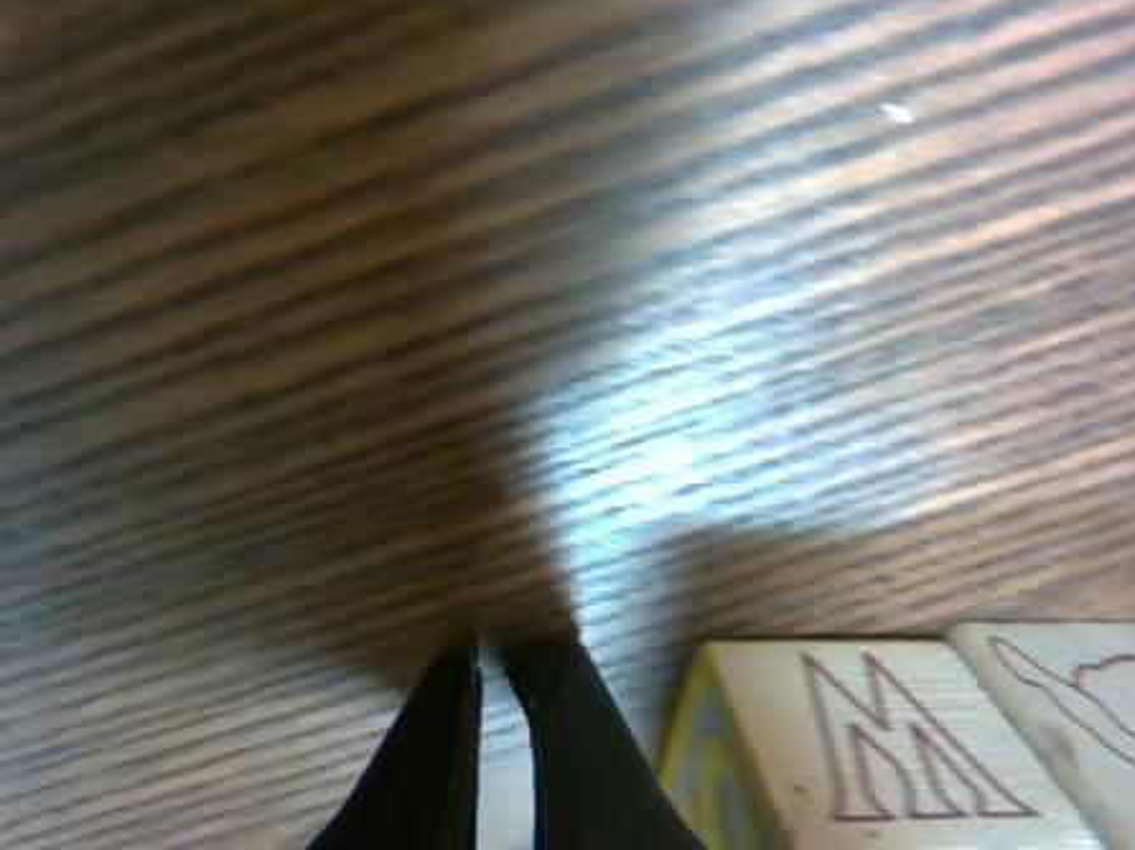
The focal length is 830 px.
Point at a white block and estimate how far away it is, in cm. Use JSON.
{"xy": [848, 749], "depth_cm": 8.3}
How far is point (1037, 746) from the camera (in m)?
0.09
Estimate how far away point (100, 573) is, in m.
0.08
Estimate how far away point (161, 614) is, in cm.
8.7
